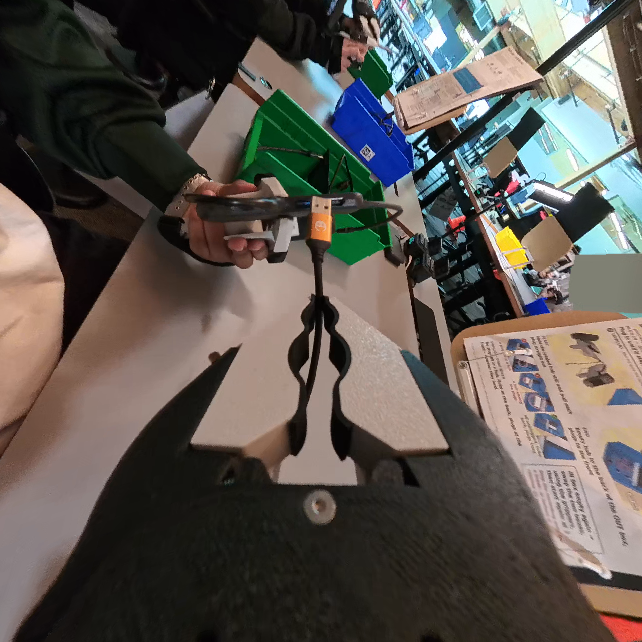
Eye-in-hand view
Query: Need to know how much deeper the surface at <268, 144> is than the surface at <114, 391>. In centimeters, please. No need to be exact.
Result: 30 cm.
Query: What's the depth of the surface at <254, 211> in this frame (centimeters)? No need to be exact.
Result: 19 cm.
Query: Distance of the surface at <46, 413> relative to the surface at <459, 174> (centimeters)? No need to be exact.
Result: 302 cm.
